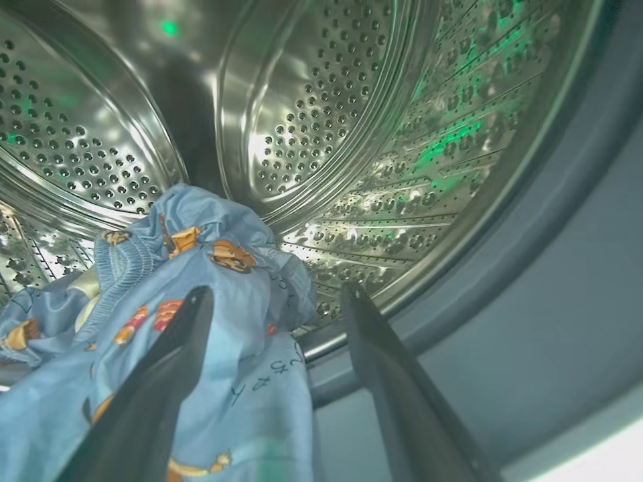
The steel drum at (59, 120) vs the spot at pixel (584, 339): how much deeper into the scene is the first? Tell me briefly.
The steel drum at (59, 120) is 0.215 m farther back.
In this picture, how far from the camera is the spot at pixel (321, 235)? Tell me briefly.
It's 0.399 m away.
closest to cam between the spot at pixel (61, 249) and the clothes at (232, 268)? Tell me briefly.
The clothes at (232, 268), by the look of it.
